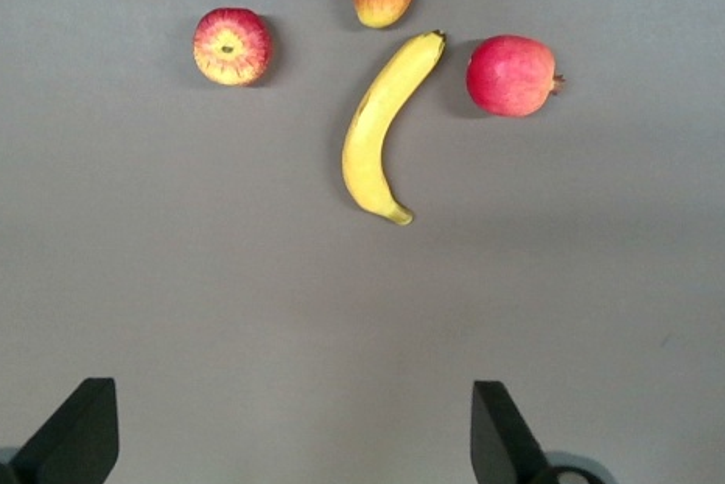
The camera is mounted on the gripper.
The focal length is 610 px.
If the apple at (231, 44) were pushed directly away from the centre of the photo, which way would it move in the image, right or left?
Left.
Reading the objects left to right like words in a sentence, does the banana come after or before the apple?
After.
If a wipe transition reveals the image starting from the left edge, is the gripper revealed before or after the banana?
Before.
